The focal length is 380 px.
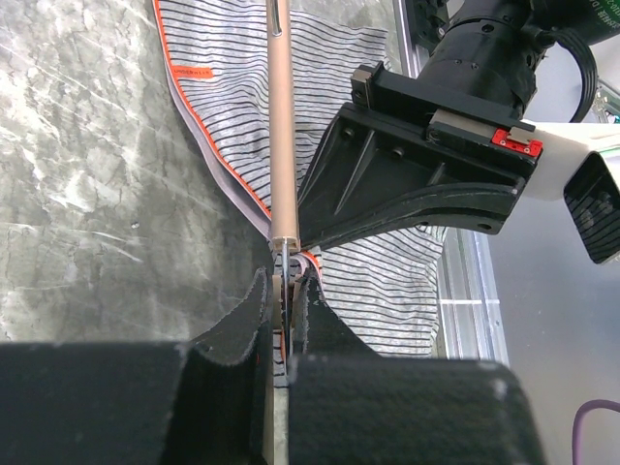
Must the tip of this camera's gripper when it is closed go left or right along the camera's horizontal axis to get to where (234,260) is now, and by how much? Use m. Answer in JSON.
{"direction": "left", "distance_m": 0.044}

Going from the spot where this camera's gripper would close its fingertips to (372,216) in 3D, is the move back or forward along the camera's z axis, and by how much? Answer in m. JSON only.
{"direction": "forward", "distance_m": 0.043}

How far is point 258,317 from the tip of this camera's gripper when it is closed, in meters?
0.054

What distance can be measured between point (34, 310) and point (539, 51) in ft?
0.992

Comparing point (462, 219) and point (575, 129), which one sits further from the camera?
point (462, 219)

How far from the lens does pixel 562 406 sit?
406 millimetres

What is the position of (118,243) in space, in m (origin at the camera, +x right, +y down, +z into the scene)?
(-0.112, 0.005, 0.222)

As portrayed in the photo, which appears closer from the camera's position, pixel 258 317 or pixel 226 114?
pixel 258 317

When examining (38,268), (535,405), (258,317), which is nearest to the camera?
(258,317)

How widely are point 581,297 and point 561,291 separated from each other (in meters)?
0.048

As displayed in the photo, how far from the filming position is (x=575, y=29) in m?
0.181

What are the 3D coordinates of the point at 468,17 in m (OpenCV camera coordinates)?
(0.089, -0.121, 0.209)

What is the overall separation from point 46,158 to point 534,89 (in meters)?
0.277

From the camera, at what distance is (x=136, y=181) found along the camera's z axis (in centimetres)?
23.7

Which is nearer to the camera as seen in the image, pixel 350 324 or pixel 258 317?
pixel 258 317

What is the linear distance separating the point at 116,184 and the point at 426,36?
39.4 cm

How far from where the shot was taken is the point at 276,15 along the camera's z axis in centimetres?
16.7

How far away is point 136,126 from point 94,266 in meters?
0.095

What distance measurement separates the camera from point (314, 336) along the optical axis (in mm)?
84

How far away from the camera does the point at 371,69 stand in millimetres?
187

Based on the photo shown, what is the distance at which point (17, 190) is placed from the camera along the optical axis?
0.203 meters

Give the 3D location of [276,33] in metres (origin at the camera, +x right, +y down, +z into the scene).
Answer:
(-0.014, -0.088, 0.165)

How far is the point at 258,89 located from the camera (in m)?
0.299

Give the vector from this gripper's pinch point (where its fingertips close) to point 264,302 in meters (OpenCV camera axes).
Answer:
(-0.006, 0.002, -0.042)

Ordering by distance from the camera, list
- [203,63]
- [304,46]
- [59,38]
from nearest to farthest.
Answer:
[59,38], [203,63], [304,46]

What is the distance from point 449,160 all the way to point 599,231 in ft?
0.239

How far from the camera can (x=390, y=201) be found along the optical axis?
18.8 centimetres
